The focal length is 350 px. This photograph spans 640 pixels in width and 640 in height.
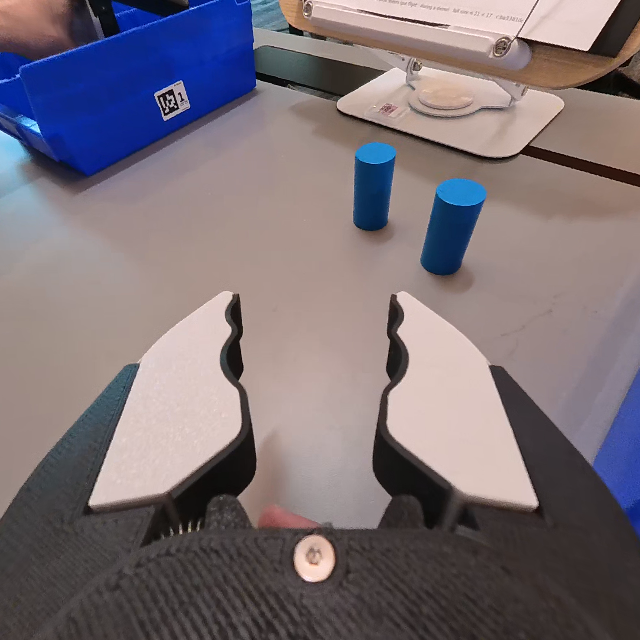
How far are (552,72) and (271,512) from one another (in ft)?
1.09

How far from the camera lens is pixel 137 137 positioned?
1.267ft

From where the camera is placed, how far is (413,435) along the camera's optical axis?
0.07 metres

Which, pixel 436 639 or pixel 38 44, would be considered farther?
pixel 38 44

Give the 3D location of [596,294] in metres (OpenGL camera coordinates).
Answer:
(0.188, 0.018, -0.240)

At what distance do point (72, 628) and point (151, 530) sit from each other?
15 millimetres

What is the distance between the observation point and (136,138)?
387mm

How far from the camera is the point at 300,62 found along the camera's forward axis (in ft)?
1.74

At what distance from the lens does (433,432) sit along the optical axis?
7.4cm

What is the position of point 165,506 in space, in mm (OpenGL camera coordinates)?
(-27, -33, -61)

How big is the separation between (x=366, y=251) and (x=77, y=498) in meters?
0.25

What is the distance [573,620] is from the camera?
0.151 feet

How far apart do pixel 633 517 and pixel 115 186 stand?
44.1 centimetres

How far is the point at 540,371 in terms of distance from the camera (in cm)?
20.9

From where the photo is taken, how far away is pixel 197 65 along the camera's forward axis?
39.7cm

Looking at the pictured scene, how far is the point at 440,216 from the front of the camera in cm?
22.3

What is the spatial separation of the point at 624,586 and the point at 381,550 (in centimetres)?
3.5

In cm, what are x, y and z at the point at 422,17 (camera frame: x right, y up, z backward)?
(8.0, 23.9, -27.2)
